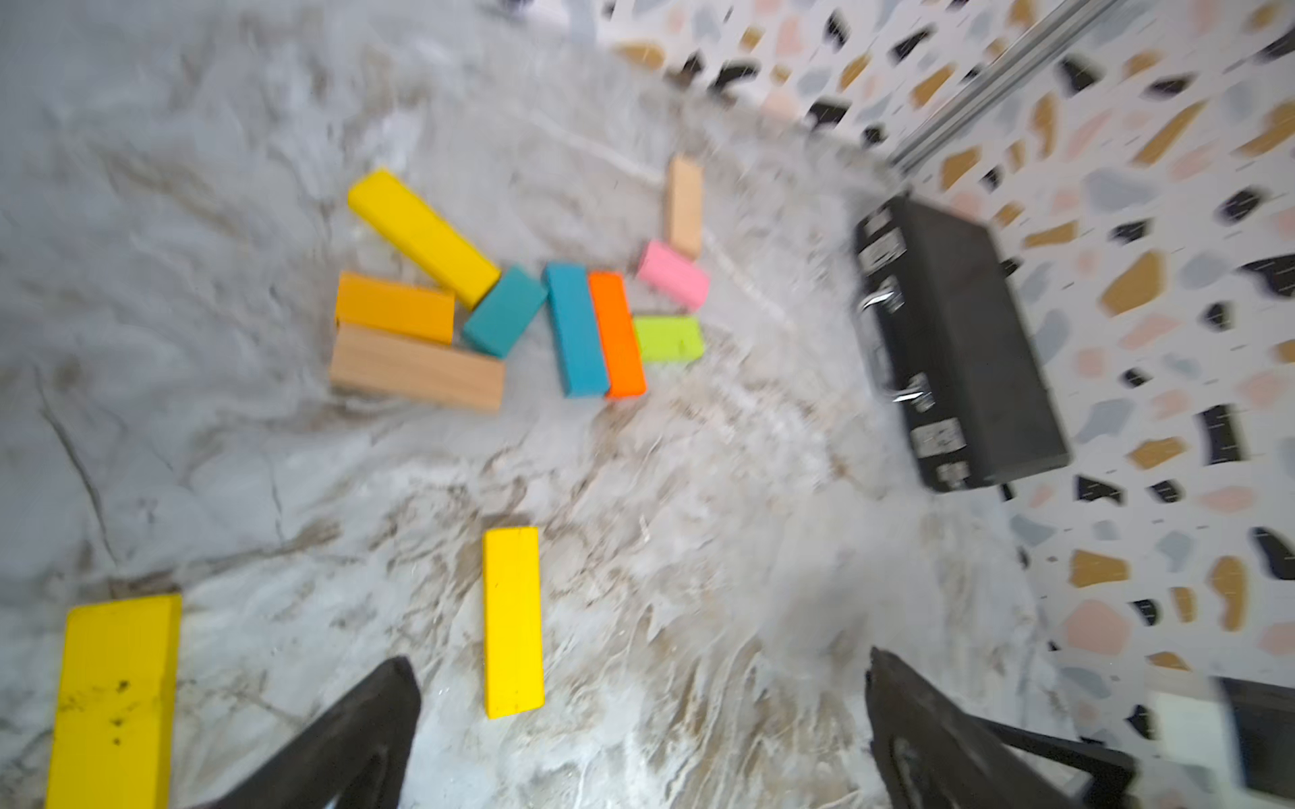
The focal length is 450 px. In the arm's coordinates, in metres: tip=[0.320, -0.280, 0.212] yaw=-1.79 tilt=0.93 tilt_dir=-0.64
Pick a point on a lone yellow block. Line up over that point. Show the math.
Lone yellow block: pixel (514, 622)
Spot straight below the gripper: (473, 631)
Gap right in the picture ≈ 0.019 m
Gap up in the picture ≈ 0.005 m
Picture right, in the arm's axes = (cos(yaw), sin(yaw)) = (cos(-1.79), sin(-1.79)) = (-0.217, -0.976)
Picture up, in the arm's axes = (-sin(yaw), cos(yaw)) = (0.976, -0.217)
Move = gap right × picture right + gap up × picture up = 0.019 × (-0.217, -0.976) + 0.005 × (0.976, -0.217) = (0.001, -0.020) m
Target = tip + move = (0.320, -0.280) + (0.001, -0.020) = (0.321, -0.300) m
Distance to move = √(0.001² + (-0.020)²) = 0.02002 m
Lined up before the move (within 0.02 m)? 0.02002 ≥ 0.02, so no
